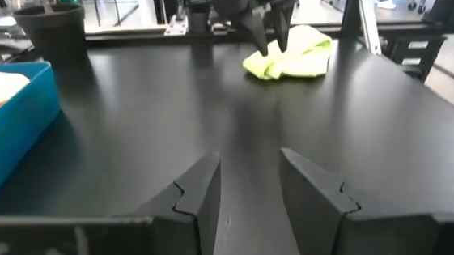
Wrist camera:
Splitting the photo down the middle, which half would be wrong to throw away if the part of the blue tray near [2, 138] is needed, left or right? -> Left
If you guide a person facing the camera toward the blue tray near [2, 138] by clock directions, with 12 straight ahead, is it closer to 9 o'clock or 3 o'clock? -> 3 o'clock
